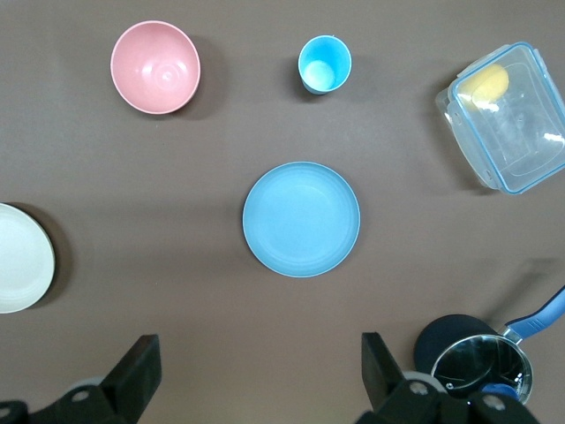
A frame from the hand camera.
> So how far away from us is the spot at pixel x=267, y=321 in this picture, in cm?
It's about 63 centimeters away.
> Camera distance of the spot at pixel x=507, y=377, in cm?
Estimated at 59 centimeters.
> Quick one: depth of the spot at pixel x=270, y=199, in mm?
Approximately 591 millimeters.
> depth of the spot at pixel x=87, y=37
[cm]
Its depth is about 55 centimeters.
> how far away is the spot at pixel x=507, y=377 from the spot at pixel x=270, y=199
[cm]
Close to 52 centimeters.
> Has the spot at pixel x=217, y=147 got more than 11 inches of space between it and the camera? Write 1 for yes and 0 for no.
1
